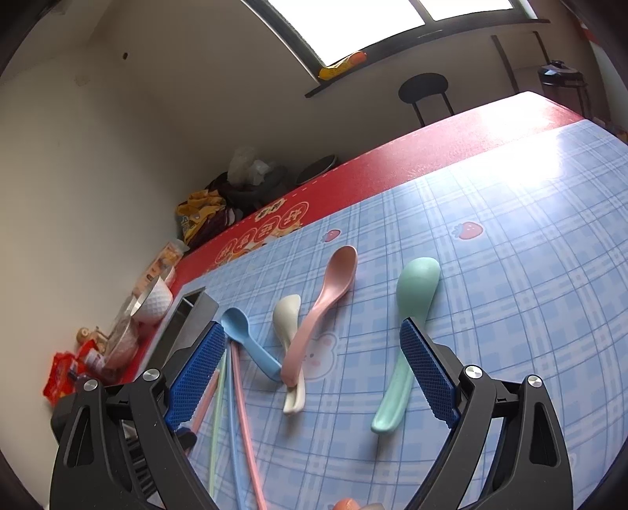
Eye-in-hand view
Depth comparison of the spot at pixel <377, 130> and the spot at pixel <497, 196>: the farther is the spot at pixel <377, 130>.
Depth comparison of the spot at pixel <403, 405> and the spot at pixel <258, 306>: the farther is the spot at pixel <258, 306>.
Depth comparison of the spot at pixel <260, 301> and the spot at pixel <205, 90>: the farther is the spot at pixel <205, 90>.
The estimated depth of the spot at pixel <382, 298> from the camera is 19.9 centimeters.
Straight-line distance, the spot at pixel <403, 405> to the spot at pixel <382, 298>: 9.7 centimeters.
